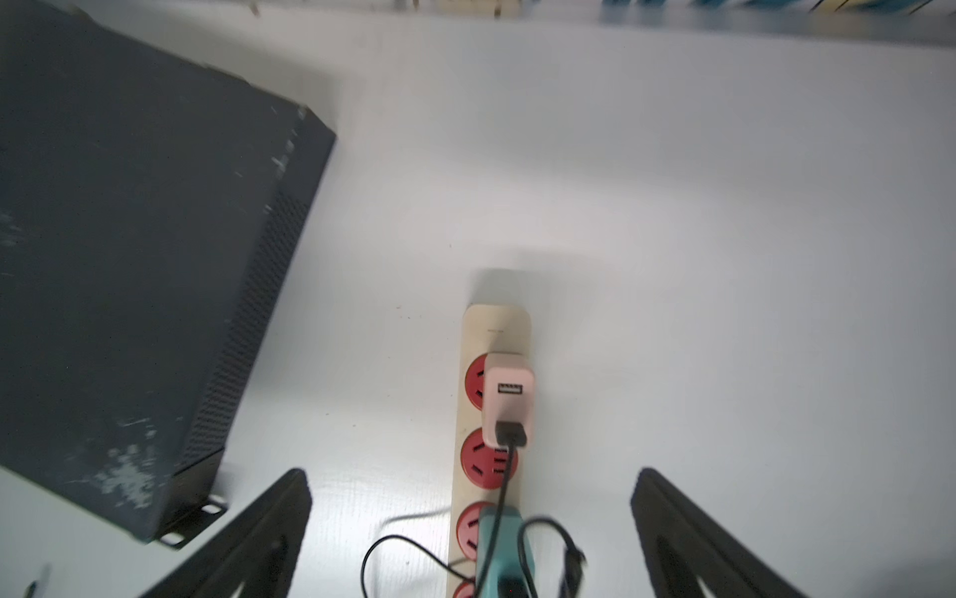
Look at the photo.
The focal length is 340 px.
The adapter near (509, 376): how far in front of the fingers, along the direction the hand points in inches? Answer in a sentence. Counting only the direction the gripper points, the adapter near (509, 376) is ahead of the jaw tips by 2.9 in.
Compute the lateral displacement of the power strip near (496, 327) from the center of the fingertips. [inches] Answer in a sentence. Measured left/right from the fingertips, the power strip near (496, 327) sits 0.6 in right.
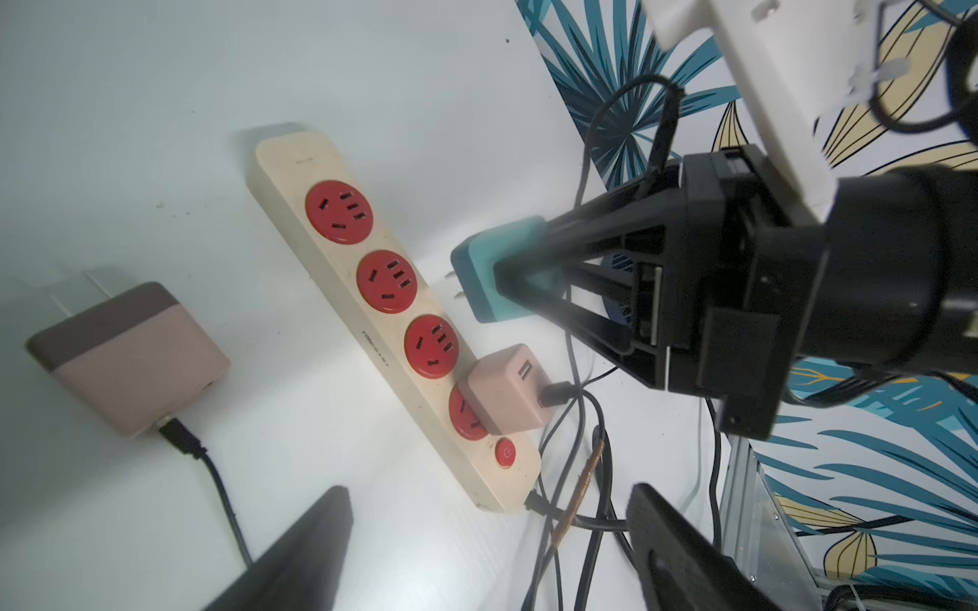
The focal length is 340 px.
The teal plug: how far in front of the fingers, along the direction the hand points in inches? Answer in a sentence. Counting only the direction the gripper points, the teal plug is ahead of the jaw tips by 3.6 in.
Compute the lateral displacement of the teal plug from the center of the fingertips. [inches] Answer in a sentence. Measured left/right from the fingertips, the teal plug sits 0.2 in left.
